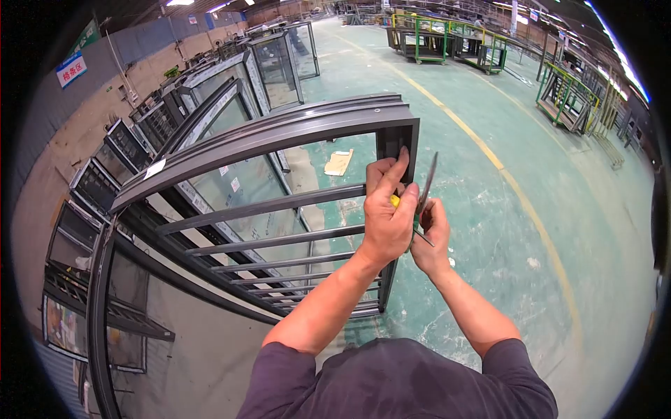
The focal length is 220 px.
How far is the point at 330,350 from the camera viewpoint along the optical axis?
1.23 meters

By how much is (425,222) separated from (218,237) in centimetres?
59.3

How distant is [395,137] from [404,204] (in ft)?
0.32

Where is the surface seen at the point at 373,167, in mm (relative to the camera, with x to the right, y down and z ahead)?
(52, -79, 314)

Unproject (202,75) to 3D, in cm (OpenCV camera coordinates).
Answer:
(-92.2, -97.2, 98.5)

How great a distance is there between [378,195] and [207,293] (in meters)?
0.71

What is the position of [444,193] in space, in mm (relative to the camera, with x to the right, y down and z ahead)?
(965, -240, 1798)

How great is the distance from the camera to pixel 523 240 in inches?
54.83

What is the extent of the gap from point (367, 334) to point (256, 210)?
4.011 feet

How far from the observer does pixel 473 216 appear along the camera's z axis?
1.60 m

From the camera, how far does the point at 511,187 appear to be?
1687 mm

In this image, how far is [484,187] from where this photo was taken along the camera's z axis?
1765 mm

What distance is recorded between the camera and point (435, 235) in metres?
0.34

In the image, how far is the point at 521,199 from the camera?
5.210ft

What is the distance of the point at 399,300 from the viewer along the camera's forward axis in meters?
1.39

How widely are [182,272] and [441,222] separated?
721 mm

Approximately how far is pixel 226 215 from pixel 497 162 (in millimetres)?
2526

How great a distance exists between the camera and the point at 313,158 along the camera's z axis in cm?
224.3
